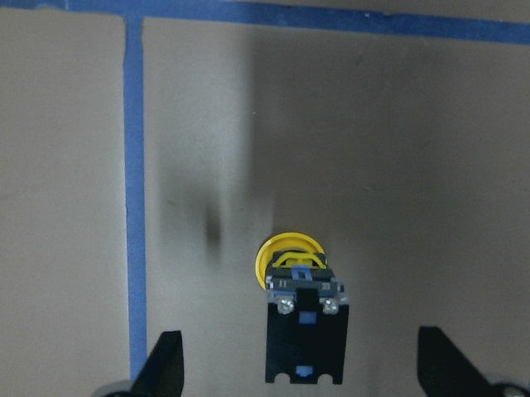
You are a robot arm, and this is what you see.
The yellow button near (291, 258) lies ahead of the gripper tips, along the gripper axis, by 26 mm.
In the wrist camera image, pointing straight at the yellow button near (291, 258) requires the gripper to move up.
